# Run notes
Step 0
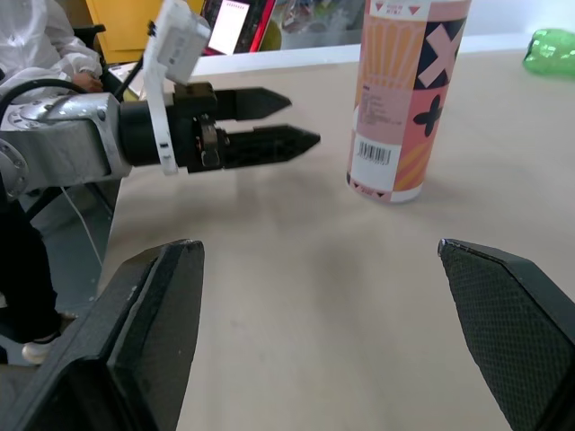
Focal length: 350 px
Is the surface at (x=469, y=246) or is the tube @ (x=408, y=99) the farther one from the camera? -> My answer is the tube @ (x=408, y=99).
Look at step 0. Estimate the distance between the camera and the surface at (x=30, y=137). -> Roughly 23.3 cm from the viewpoint.
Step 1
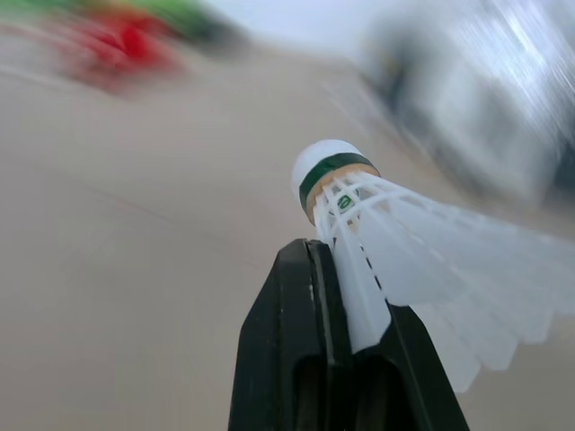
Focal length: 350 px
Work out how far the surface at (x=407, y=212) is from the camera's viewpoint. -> That's 9.5 cm.
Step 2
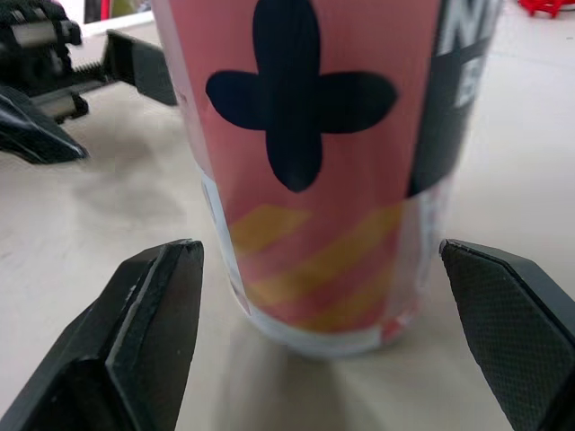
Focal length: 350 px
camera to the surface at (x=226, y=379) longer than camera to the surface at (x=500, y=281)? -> yes
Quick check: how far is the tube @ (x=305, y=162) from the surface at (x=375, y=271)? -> Approximately 3.5 cm.
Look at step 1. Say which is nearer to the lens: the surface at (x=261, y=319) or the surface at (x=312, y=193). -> The surface at (x=261, y=319) sits closer.
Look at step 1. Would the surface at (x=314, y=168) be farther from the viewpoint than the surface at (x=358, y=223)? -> yes
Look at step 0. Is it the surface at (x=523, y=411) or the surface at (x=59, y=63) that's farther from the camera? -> The surface at (x=59, y=63), I'd say.
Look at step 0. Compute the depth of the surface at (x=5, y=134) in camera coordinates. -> It's roughly 23.0 cm from the lens.
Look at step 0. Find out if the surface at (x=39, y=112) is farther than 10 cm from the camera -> yes
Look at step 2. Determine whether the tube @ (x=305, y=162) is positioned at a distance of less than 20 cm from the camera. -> yes
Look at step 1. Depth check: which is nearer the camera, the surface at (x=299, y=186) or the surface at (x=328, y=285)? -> Should be the surface at (x=328, y=285).
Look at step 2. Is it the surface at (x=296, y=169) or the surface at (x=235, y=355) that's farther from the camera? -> That's the surface at (x=235, y=355).
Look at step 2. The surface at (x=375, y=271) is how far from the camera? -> Around 8.4 cm.
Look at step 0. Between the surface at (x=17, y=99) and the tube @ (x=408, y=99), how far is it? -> The distance is about 28.6 cm.
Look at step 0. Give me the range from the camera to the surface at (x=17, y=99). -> It's 25.8 cm away.
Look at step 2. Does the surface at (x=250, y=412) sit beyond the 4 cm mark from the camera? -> yes
